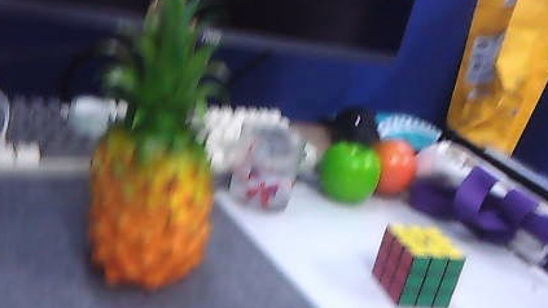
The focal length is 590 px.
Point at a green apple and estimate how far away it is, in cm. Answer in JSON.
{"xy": [349, 168], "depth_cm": 74.4}
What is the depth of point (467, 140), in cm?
90.2
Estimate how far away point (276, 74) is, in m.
0.916
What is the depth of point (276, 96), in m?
0.935
